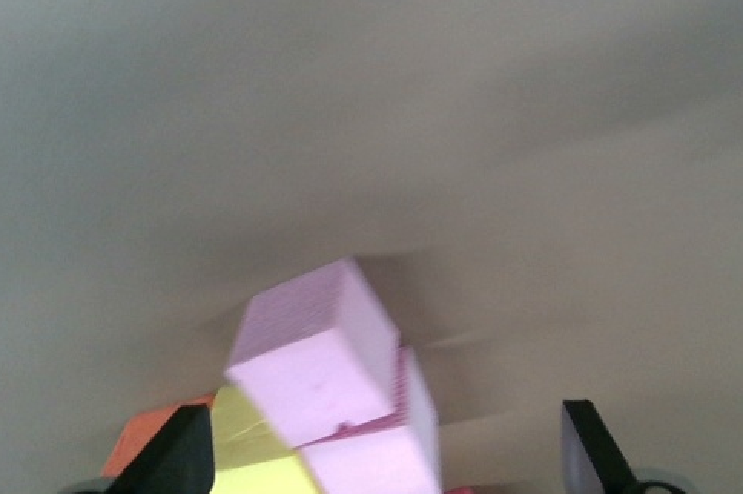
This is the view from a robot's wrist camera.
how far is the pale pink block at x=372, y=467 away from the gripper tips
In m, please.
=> 0.170
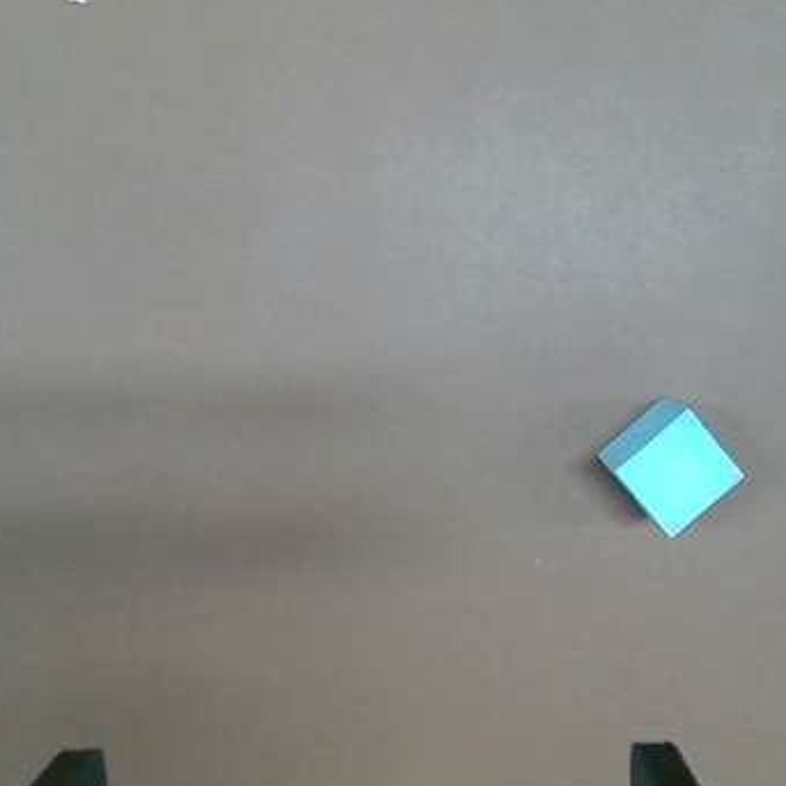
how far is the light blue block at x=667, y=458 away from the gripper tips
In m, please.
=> 0.424
